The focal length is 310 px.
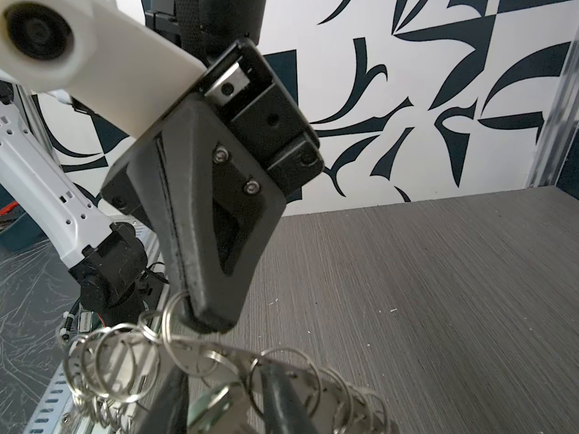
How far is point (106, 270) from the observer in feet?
1.140

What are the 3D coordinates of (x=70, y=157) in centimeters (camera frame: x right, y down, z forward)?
(-49.9, -12.7, 62.0)

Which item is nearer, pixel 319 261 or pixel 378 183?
pixel 319 261

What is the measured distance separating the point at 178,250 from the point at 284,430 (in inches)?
2.21

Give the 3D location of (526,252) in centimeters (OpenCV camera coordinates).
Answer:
(34.6, 4.7, 55.1)

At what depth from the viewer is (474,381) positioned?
0.389m

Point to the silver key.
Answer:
(217, 415)

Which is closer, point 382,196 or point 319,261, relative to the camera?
point 319,261

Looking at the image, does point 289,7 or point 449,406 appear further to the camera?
point 289,7

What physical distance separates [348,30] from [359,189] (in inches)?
12.16

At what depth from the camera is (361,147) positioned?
0.685 meters

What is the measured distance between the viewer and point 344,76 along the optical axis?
60.7cm

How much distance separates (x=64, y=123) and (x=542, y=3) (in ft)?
2.943

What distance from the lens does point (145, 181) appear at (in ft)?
0.389

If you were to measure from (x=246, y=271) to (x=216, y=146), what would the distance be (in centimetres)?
4.8

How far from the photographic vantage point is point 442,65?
61.7cm

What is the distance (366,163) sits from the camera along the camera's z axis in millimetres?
707

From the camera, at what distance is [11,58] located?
86 mm
